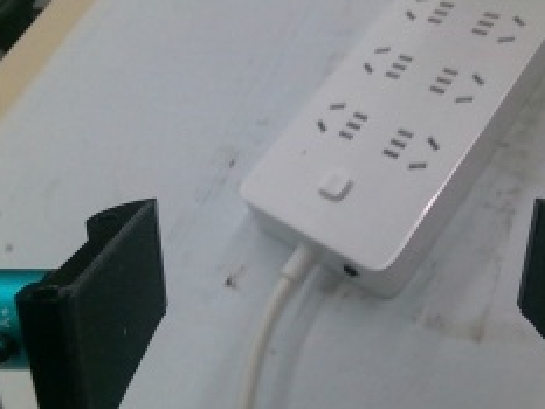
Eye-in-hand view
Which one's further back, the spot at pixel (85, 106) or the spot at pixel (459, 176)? The spot at pixel (85, 106) is further.
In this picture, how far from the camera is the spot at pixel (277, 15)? 36.0 centimeters, roughly.
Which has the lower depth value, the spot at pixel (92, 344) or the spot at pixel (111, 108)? Should be the spot at pixel (92, 344).
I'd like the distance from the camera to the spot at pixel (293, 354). That's 22.7 centimeters.
